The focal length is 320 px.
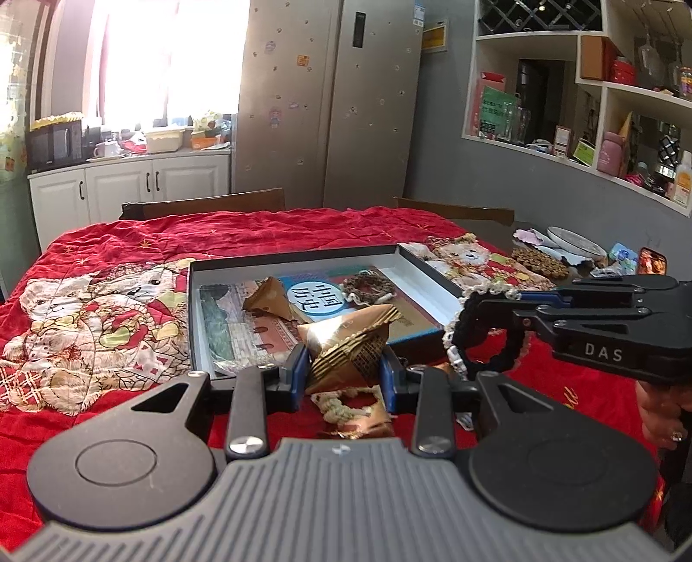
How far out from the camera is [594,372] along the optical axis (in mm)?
304

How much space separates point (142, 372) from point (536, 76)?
2150 millimetres

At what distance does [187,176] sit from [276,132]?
0.637 meters

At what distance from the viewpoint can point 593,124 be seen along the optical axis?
1.609m

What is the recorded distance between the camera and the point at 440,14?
4.186 ft

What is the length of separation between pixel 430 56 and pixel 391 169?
70.9 centimetres

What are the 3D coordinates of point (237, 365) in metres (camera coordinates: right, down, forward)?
(-0.098, 0.085, 0.281)

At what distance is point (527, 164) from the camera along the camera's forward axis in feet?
3.454

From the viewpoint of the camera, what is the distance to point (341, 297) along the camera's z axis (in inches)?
16.33

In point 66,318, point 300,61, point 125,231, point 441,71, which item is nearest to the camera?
point 66,318

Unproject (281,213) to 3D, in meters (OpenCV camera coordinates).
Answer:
(-0.133, -0.134, 0.691)

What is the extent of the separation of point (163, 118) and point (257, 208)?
1.575m

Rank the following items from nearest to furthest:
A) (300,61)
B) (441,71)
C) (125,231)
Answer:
(125,231) → (300,61) → (441,71)

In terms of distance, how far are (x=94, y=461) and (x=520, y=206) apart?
1.352 m

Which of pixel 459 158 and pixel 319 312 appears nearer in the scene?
pixel 319 312

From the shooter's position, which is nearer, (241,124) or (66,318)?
(66,318)

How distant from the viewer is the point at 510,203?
1.164 metres

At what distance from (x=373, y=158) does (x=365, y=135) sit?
0.426ft

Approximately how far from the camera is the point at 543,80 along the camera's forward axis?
4.638 feet

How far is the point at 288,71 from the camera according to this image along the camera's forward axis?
1.256m

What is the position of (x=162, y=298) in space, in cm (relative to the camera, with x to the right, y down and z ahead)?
(-23.2, 3.0, 36.9)

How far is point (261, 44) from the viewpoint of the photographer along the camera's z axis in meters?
1.147

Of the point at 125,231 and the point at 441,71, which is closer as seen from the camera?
the point at 125,231
